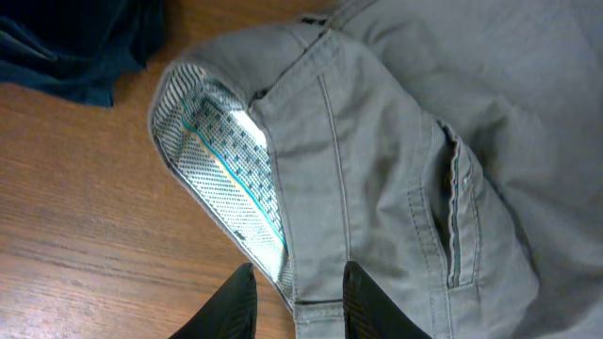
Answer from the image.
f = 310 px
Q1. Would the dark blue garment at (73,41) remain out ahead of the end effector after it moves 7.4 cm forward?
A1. Yes.

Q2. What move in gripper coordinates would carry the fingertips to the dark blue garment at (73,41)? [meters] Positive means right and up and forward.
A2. -0.125, 0.062, 0.108

